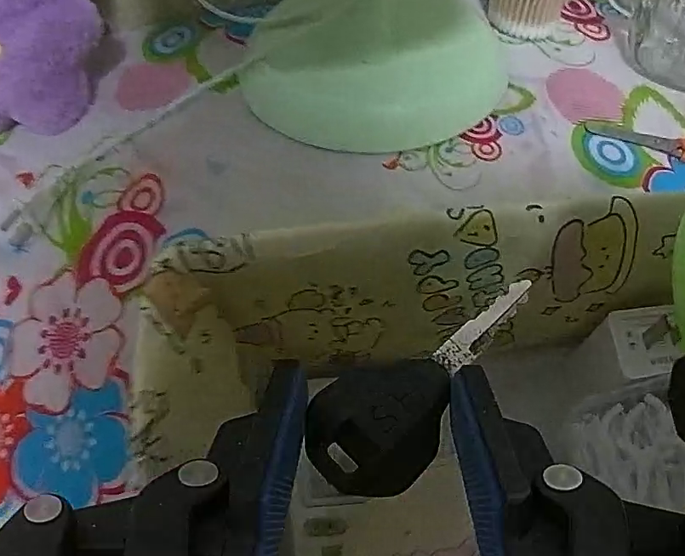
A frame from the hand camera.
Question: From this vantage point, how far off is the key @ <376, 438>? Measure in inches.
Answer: About 4.5in.

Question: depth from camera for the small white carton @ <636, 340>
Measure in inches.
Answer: About 6.4in.

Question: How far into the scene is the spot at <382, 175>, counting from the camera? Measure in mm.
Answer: About 273mm.

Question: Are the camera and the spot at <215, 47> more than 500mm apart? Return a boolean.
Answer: False

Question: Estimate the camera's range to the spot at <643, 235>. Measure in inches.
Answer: About 5.7in.

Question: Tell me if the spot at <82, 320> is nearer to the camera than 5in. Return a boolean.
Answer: False

